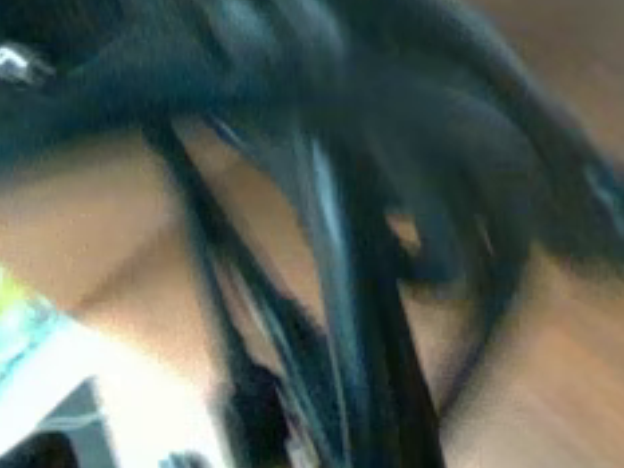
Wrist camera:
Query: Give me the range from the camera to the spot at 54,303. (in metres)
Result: 1.033 metres, roughly.
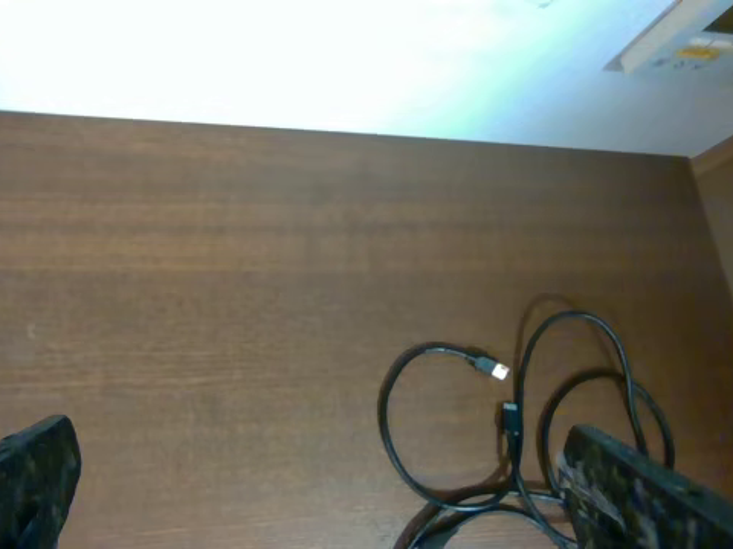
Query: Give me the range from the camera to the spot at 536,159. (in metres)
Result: 0.573 metres, roughly.
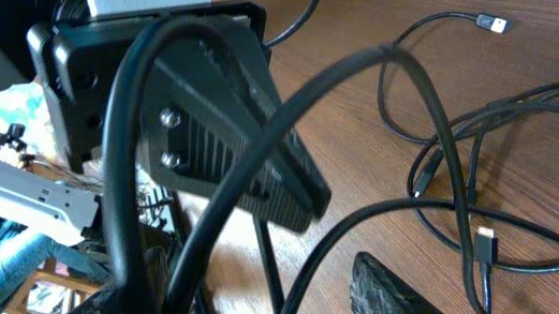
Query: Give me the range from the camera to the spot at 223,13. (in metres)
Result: 0.156 metres, roughly.
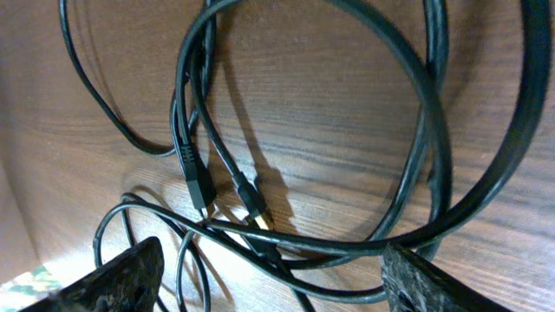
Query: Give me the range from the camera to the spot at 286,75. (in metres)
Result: 0.144 metres, roughly.
